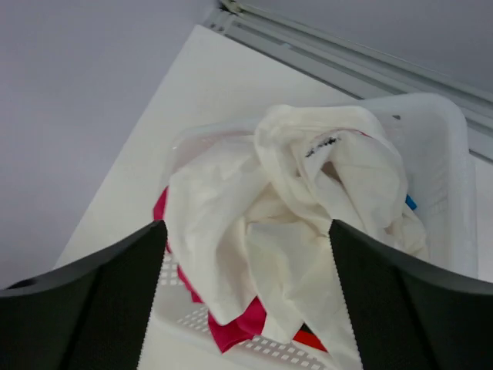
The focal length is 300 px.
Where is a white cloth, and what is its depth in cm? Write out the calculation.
Position in the image: (252, 208)
Opposite edges: (208, 306), (406, 181)
Apparent size = sqrt((406 - 208)**2 + (306 - 181)**2) = 234 px
True size ~ 21.6 cm
Distance = focal length * true size / apparent size = 300 * 21.6 / 234 = 27.7 cm
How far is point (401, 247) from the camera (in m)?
0.291
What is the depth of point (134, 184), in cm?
63.4
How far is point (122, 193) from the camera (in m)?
0.651
